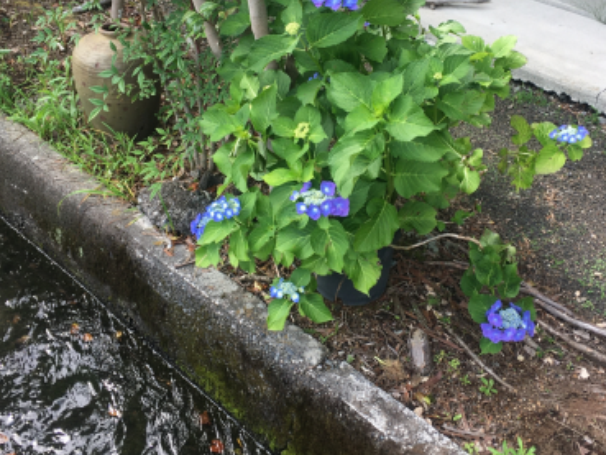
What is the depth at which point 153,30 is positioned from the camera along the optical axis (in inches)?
112

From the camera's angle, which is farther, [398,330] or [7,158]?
[7,158]

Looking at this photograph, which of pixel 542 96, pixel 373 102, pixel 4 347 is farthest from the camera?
pixel 542 96

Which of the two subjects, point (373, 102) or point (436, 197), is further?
point (436, 197)

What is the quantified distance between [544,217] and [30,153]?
94.6 inches

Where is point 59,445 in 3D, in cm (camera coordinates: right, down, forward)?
(-90, 81, 256)

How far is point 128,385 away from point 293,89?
1.37 meters

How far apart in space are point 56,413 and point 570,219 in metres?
2.26

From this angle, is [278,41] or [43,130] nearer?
[278,41]

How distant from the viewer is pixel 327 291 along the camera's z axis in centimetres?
244

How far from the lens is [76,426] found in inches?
103

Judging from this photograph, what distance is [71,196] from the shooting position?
302 centimetres

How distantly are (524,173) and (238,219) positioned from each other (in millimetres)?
959

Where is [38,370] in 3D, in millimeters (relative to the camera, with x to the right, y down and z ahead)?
(-1085, 587, 2840)

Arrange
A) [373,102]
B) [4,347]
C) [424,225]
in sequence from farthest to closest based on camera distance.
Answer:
[4,347], [424,225], [373,102]

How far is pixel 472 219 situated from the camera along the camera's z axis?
111 inches

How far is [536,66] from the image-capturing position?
3.73m

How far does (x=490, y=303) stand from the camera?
2.23 metres

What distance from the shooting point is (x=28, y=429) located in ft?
8.59

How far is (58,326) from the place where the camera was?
304cm

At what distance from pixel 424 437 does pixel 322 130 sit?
95 cm

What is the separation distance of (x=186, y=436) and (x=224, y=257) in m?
0.69

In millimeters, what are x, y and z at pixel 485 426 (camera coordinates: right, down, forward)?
(575, 625, 2095)
